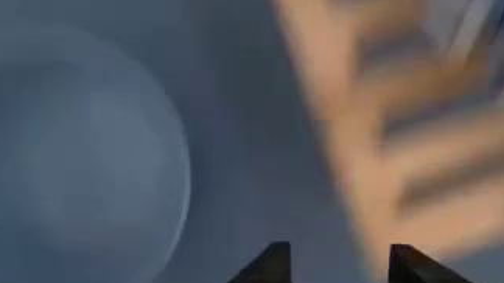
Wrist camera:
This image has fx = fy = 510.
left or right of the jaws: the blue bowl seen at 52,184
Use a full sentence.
To reach the blue bowl seen at 52,184, the hand has to go left.

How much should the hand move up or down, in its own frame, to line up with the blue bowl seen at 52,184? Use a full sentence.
The up/down move of the end effector in its own frame that lines it up with the blue bowl seen at 52,184 is 6.9cm down.

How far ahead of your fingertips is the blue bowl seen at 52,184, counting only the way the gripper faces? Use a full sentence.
The remaining forward travel before the fingers are even with the blue bowl seen at 52,184 is 22.8cm.

